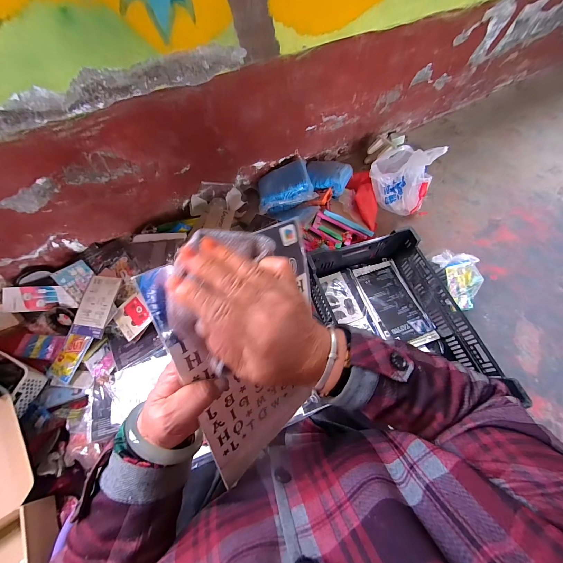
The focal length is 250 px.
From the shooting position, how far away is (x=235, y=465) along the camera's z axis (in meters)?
0.294

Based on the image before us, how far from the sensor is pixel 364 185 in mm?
1170

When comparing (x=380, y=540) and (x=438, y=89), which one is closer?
(x=380, y=540)

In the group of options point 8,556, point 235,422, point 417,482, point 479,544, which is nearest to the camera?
point 479,544

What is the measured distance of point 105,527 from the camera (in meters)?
0.212

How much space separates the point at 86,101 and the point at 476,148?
1.888 m

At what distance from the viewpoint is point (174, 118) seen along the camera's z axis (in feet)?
2.395

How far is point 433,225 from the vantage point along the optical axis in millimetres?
1165

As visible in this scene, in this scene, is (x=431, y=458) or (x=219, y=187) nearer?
(x=431, y=458)

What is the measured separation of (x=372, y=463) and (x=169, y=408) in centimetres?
19.2

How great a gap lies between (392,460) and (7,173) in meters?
0.960

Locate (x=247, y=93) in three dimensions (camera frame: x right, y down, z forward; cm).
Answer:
(-10.8, -58.7, 79.5)

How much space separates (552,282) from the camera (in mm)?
1060

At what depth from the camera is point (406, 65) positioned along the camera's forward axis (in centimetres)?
109.3

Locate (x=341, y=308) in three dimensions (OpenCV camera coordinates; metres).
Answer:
(0.213, 0.096, 0.906)

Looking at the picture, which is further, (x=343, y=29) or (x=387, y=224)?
(x=387, y=224)

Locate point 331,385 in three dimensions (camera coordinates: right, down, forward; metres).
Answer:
(0.047, 0.096, 0.235)

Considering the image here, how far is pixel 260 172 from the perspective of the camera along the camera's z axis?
1074 millimetres

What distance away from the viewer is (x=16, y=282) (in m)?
0.842

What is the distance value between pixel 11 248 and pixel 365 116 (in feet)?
4.695

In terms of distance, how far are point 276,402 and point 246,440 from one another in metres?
0.053

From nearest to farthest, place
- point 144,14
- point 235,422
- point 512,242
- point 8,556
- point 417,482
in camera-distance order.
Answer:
point 417,482
point 235,422
point 144,14
point 8,556
point 512,242

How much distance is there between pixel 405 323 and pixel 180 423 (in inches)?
33.88
